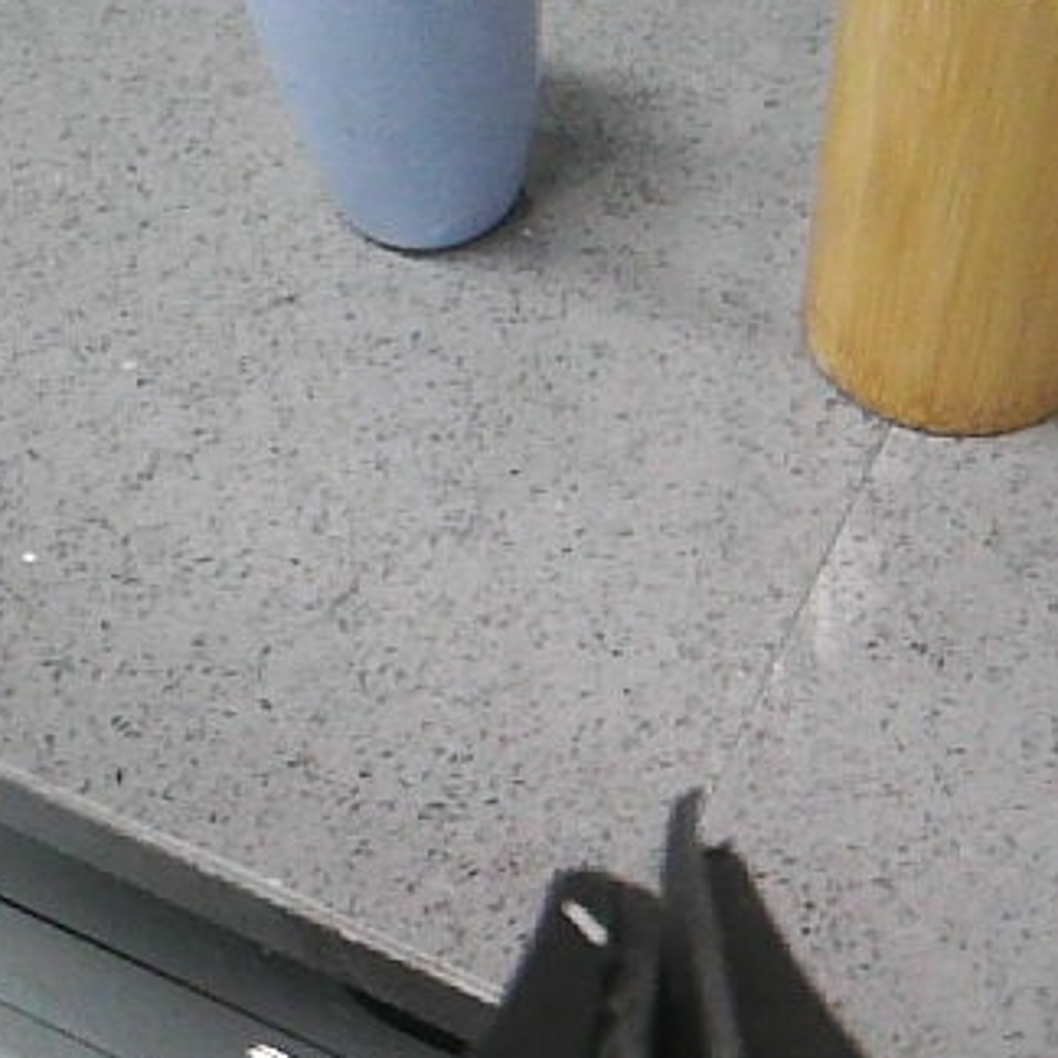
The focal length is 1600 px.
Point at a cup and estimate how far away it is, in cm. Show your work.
Position in the image: (396, 44)
Opposite edges: (256, 24), (537, 24)
Apparent size = 537 − 256 = 281 px
True size ≈ 6.9 cm
Depth = focal length × true size / apparent size = 1600 × 6.9 / 281 = 39.3 cm
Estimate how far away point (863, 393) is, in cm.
41.0
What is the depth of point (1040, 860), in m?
0.34
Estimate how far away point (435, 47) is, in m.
0.38
